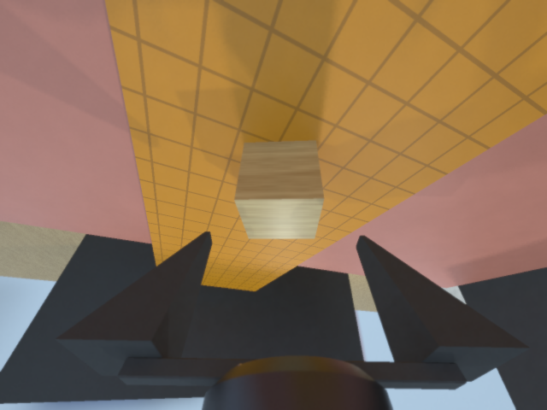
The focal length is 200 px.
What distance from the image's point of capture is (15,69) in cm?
10.1

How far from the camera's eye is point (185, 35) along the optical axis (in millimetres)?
86

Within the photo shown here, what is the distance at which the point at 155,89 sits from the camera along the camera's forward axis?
4.12 inches

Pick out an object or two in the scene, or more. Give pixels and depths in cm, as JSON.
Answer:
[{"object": "cube", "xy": [279, 190], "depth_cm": 10.6}]

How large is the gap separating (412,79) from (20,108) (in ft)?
0.707

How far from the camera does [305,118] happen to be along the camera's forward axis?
0.115m

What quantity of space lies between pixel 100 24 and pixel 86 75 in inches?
1.15

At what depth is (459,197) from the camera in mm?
174

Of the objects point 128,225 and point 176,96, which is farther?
point 128,225

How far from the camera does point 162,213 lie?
8.07 inches

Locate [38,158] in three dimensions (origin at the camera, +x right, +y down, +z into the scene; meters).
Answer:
(-0.176, -0.035, 0.151)

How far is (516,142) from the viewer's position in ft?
0.417

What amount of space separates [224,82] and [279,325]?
0.608 meters

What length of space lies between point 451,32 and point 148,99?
14.4 cm

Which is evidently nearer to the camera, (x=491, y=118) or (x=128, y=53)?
(x=128, y=53)

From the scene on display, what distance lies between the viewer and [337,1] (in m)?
0.076

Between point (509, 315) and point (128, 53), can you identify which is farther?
point (509, 315)

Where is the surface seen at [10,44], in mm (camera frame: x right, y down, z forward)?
(-120, -73, 92)
